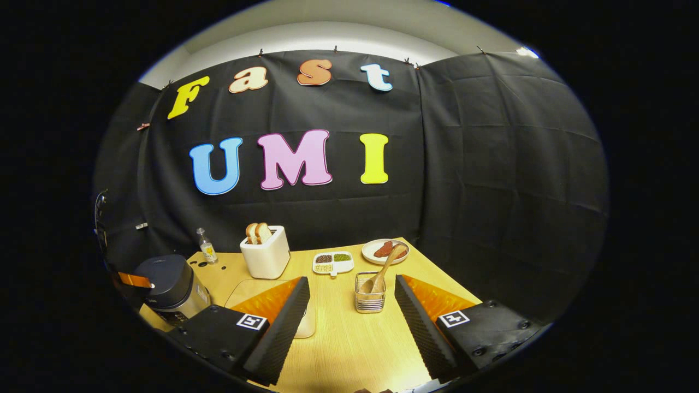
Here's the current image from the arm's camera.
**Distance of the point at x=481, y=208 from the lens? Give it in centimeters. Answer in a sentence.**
The camera depth at the point at x=481, y=208 is 78.8 centimetres.

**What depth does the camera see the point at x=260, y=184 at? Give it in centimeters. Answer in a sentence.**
The depth of the point at x=260, y=184 is 76.8 centimetres.

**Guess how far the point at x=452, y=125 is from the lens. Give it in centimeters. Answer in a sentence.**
The distance from the camera to the point at x=452, y=125 is 88.8 centimetres.

